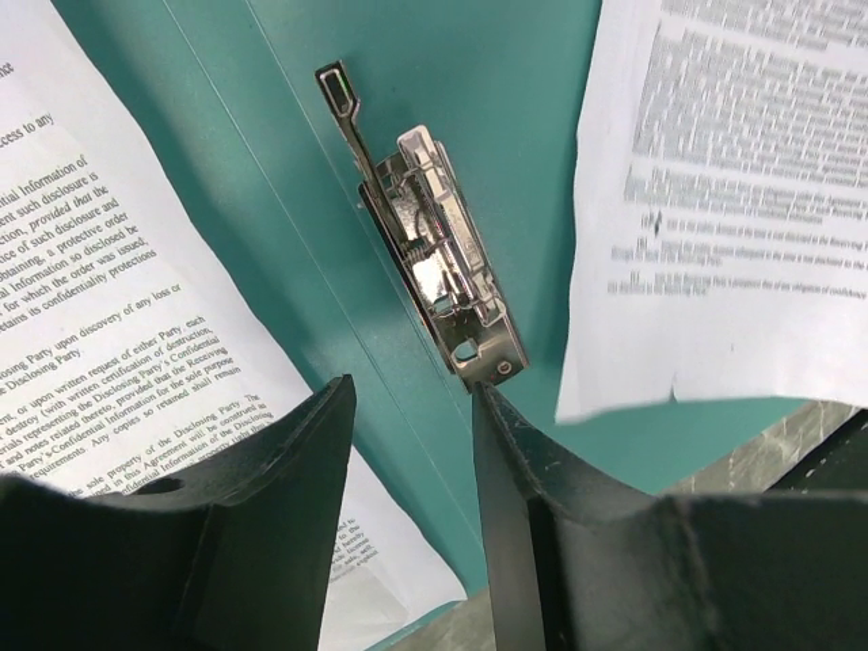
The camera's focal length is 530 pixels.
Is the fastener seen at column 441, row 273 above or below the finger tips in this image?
above
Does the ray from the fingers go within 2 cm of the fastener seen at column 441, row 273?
yes
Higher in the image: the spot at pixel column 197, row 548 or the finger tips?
the finger tips
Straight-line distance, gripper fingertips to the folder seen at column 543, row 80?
roughly 11.6 cm
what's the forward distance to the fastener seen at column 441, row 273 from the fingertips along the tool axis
roughly 5.1 cm
